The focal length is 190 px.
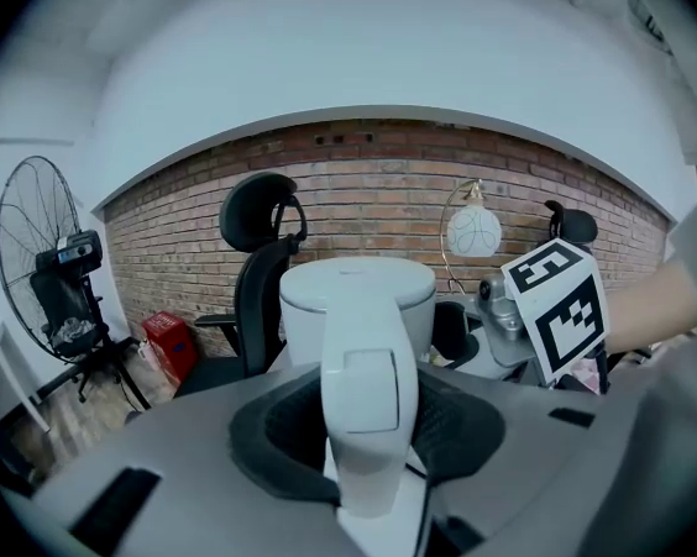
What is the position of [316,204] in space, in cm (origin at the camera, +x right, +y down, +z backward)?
(-12.6, -28.8, -69.7)

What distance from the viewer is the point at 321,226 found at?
72.1 cm

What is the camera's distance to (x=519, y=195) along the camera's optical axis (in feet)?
1.811

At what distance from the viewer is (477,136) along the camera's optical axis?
51.6 centimetres

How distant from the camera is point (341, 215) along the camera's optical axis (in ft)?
2.287

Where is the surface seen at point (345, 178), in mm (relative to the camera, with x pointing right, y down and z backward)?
(-16, -377, -653)

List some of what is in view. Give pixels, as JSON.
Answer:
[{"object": "upright handle", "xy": [365, 366]}]

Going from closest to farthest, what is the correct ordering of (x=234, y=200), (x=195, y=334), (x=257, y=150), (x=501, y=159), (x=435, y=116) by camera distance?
(x=234, y=200) → (x=435, y=116) → (x=501, y=159) → (x=257, y=150) → (x=195, y=334)

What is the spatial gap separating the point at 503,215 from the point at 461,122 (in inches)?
15.72

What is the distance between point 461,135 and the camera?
1.734 feet

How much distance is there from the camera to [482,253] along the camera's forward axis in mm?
350

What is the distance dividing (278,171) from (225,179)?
27.7cm

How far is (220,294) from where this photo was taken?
891mm

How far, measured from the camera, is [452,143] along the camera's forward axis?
54.7cm

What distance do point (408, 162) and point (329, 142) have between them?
0.310m

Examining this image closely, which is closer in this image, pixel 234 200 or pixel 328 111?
pixel 234 200

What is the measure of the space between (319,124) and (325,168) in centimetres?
18.7

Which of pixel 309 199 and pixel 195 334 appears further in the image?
pixel 195 334
